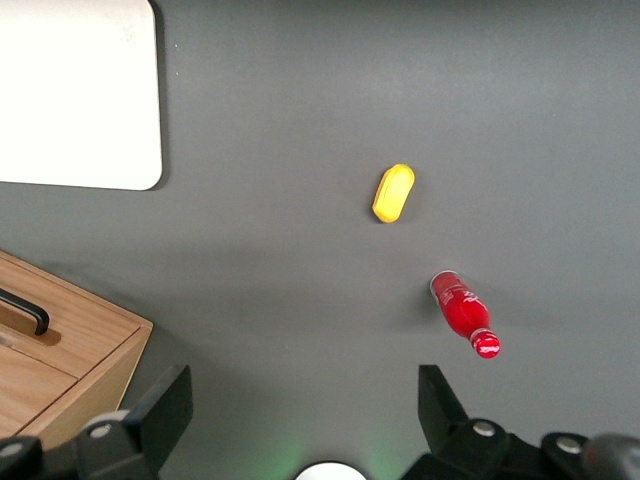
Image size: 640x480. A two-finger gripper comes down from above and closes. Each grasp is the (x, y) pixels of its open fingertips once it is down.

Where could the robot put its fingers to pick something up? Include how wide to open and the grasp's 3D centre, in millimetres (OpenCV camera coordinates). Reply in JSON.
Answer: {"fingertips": [[371, 182], [408, 199]], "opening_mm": 59, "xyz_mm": [93, -70, 548]}

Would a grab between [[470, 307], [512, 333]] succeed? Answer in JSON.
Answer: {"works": false, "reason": "slips"}

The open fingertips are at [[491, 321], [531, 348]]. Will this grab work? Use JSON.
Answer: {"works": false, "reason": "slips"}

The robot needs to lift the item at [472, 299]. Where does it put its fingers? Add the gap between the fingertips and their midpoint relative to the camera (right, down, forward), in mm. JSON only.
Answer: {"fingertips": [[452, 344], [504, 322]], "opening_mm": 64, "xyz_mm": [180, 109, 449]}

